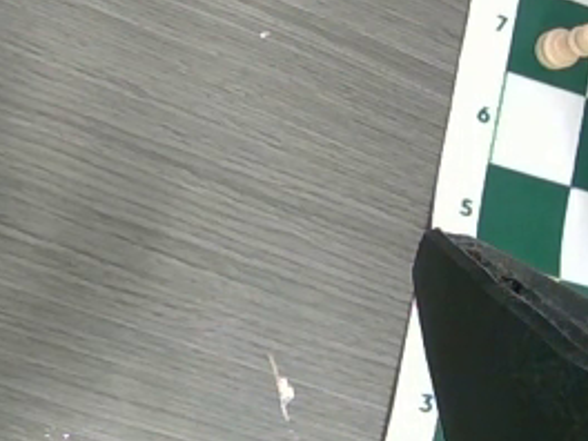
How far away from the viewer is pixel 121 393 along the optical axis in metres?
0.29

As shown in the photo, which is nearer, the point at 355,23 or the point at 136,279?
the point at 136,279

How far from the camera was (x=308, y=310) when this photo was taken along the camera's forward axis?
1.035 feet

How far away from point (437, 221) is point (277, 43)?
8.8cm

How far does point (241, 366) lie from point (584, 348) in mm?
218

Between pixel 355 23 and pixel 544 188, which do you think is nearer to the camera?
pixel 355 23

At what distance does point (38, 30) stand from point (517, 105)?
18.3 cm

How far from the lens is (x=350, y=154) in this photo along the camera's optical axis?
1.057ft

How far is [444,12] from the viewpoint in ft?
1.10

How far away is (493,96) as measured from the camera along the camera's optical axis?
1.123ft

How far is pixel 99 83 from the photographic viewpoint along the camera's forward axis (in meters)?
0.29

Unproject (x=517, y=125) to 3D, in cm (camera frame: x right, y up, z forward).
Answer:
(8.5, 3.7, 34.5)

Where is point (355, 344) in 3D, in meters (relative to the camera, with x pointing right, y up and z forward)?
(0.021, -0.043, 0.321)

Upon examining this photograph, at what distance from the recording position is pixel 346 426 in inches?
12.56

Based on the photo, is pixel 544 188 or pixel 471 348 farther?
pixel 544 188

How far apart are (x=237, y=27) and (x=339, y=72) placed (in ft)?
0.14

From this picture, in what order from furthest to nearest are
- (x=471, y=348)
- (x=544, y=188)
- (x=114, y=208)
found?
1. (x=544, y=188)
2. (x=114, y=208)
3. (x=471, y=348)

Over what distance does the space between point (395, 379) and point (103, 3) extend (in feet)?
0.56

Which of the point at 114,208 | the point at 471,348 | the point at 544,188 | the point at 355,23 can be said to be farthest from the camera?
the point at 544,188

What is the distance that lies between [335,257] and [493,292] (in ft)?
0.65

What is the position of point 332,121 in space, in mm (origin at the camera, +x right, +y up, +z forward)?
(14, 36, 320)

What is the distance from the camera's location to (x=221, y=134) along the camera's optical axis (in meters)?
0.31

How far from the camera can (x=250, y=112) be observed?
1.016ft
